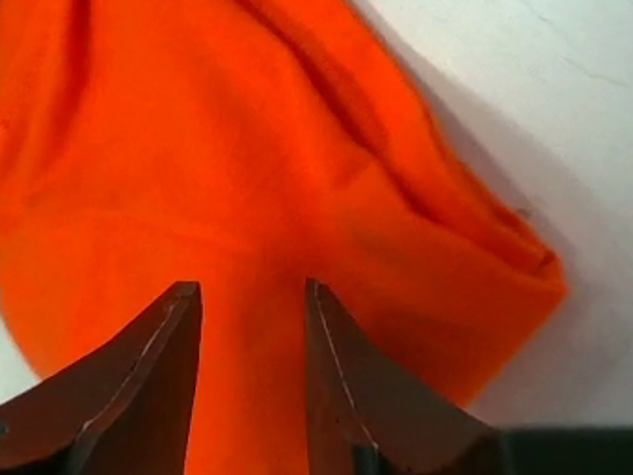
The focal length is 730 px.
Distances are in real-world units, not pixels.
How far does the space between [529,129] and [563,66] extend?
14 mm

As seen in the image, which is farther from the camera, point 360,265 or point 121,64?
point 121,64

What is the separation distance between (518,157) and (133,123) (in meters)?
0.107

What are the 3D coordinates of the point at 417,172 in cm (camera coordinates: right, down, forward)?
(2.1, -1.4, 15.7)

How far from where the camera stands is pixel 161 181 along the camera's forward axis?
193mm

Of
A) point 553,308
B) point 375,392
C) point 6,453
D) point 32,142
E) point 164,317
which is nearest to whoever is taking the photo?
point 6,453

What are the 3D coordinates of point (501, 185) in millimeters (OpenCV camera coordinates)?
(40, -11, 158)

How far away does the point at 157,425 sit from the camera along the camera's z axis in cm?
9.5

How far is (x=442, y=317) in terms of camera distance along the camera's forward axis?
5.90 inches

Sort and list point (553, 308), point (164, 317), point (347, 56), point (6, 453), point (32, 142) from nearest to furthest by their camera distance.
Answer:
point (6, 453), point (164, 317), point (553, 308), point (347, 56), point (32, 142)

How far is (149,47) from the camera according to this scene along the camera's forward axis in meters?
0.196

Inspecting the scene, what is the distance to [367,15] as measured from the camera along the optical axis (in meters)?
0.182

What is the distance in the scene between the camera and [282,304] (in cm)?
17.2

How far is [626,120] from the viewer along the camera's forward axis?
140 millimetres

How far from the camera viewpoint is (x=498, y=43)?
6.24 inches

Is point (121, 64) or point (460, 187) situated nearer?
point (460, 187)

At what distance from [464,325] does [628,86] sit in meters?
0.056

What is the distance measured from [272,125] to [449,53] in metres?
0.044

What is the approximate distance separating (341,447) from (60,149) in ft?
0.601

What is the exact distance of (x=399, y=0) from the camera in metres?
0.176

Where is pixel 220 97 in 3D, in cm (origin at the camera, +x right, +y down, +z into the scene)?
(-2.4, -3.5, 18.2)

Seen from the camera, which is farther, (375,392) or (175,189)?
(175,189)

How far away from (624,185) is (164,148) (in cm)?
11.3
